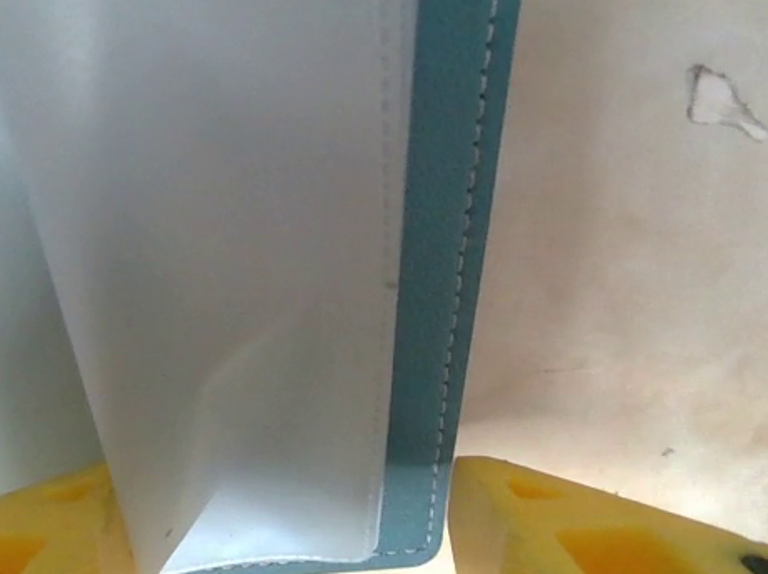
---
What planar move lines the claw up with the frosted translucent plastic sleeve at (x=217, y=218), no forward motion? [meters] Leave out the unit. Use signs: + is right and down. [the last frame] [-0.011, -0.039]
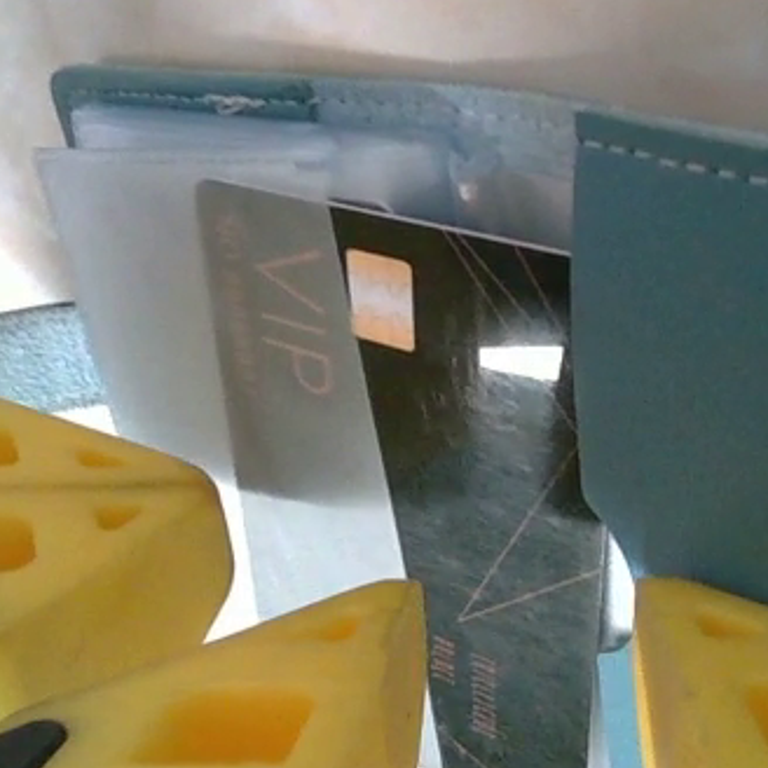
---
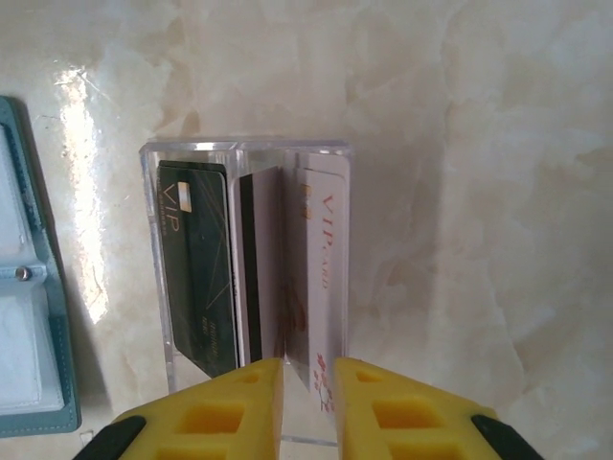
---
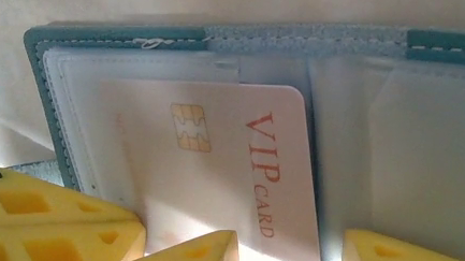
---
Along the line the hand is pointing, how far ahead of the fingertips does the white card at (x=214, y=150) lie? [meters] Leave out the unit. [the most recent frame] 0.010
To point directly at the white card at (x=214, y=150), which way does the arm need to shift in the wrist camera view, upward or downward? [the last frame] up
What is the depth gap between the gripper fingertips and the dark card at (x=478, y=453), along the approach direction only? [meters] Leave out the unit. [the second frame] 0.015
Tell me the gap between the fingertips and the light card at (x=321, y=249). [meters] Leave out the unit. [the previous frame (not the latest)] 0.040
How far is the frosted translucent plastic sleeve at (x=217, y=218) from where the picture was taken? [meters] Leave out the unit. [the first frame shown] 0.084
